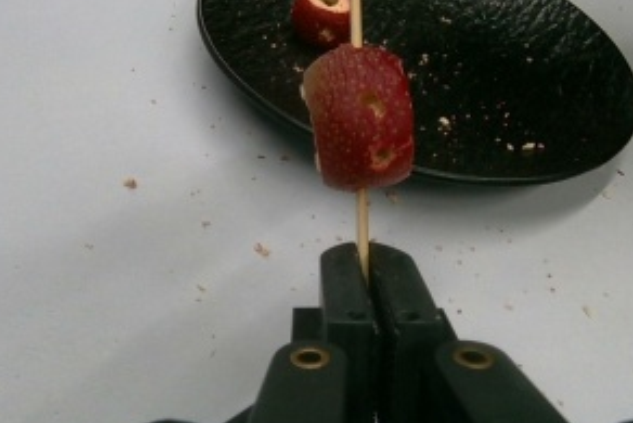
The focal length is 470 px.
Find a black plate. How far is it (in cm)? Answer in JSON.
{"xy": [527, 98], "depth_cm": 22.1}
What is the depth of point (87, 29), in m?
0.220
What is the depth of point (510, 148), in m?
0.188
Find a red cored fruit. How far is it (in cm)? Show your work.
Position in the image: (354, 79)
Edges: (346, 44), (375, 184)
Size in pixels = √((375 - 346)² + (184 - 44)²) = 143 px
Actual size ≈ 2.5 cm
Distance from the camera = focal length · actual size / size in pixels = 470 · 2.5 / 143 = 8.2 cm
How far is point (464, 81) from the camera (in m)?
0.225
